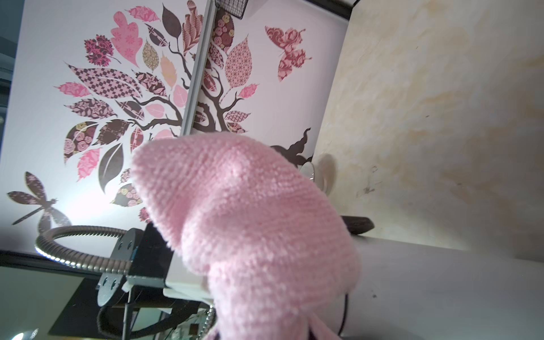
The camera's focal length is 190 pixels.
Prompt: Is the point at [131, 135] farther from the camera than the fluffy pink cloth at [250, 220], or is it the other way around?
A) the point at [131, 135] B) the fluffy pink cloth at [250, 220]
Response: A

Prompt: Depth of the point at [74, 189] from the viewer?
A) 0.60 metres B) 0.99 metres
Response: A

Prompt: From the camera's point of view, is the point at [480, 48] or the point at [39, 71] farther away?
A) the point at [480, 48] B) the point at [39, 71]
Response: B

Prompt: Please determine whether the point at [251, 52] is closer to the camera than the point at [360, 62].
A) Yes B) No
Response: B

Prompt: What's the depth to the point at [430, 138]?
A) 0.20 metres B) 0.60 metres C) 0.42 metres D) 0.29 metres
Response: D

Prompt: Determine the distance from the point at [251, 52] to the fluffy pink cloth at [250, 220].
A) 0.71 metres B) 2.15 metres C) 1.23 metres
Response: A

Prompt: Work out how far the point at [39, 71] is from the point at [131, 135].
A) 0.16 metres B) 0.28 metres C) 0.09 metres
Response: B

